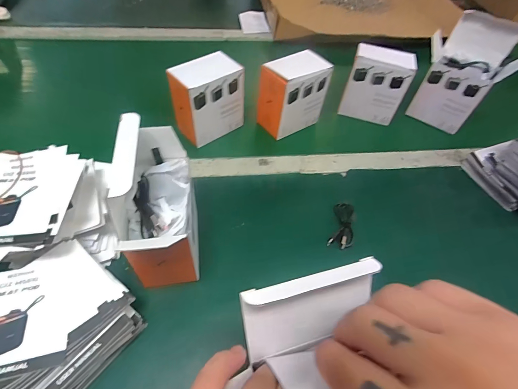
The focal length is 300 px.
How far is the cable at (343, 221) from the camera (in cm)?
41.9
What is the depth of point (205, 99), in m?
0.46
